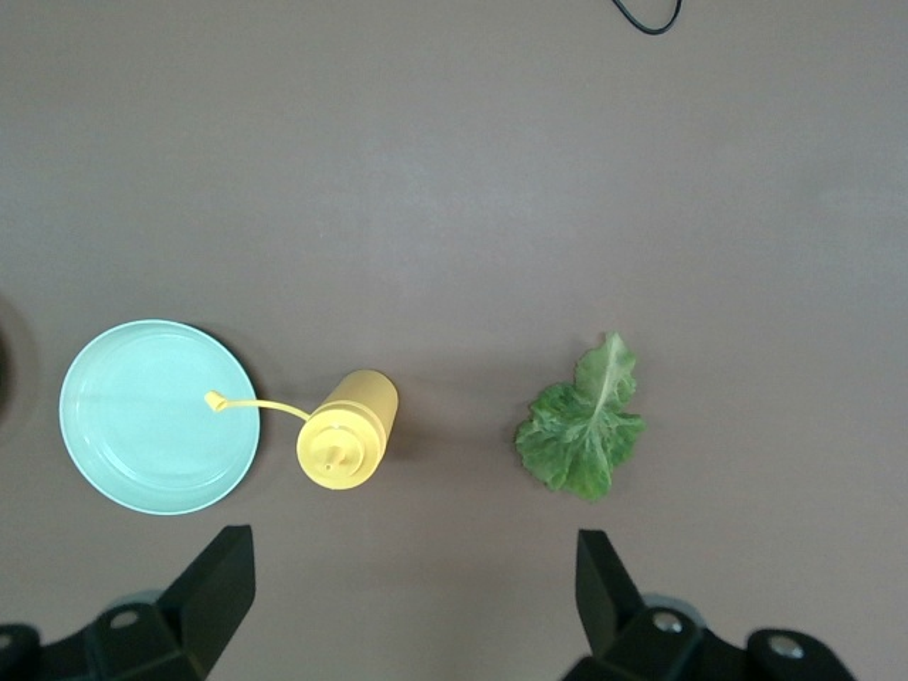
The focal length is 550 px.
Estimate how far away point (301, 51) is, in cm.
52.0
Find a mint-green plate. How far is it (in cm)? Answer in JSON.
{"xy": [144, 436], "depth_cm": 56.0}
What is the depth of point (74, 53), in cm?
52.1
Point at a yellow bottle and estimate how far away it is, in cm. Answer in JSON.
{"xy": [342, 440], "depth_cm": 39.6}
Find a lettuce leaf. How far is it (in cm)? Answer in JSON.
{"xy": [575, 436], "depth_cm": 54.7}
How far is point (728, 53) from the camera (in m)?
0.520
